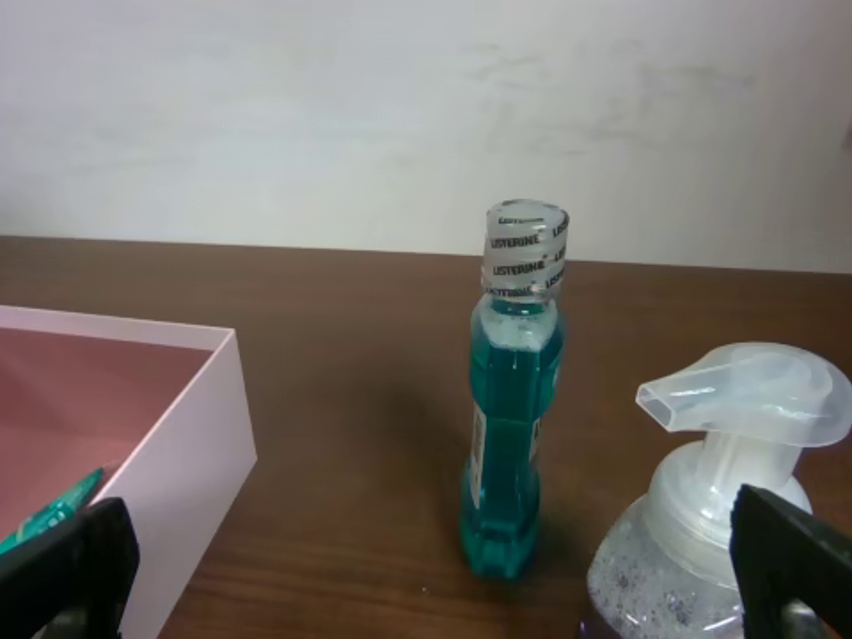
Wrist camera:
(1) Suppose a detector swapped the horizontal pixel positions of the small bottle at column 760, row 393 and the blue mouthwash bottle at column 515, row 320, with x growing rightward. Would the x-value it gives the small bottle at column 760, row 393 be too small or too large?
Solution: Too small
(2) Measuring sideways from the small bottle at column 760, row 393, which edge of the frame, left or right, could a ruler reach only in the longest distance?
Solution: Left
(3) Pulled directly away from the camera, would the small bottle at column 760, row 393 lead the way ahead of the blue mouthwash bottle at column 515, row 320?
Solution: No
(4) If they were exactly equal in size, which would fill less of the frame: the small bottle at column 760, row 393 or the blue mouthwash bottle at column 515, row 320?
Solution: The blue mouthwash bottle
